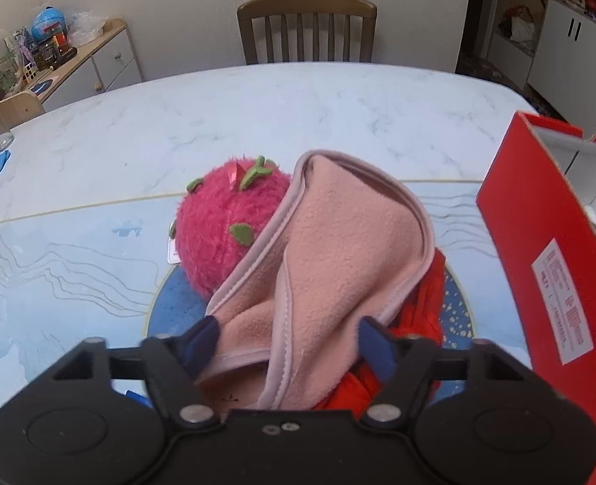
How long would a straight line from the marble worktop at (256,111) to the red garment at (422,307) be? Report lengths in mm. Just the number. 319
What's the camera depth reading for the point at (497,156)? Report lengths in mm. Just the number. 229
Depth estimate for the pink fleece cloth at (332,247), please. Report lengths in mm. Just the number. 154
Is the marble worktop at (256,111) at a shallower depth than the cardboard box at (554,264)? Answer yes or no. No
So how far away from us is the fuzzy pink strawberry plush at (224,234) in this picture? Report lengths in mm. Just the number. 162
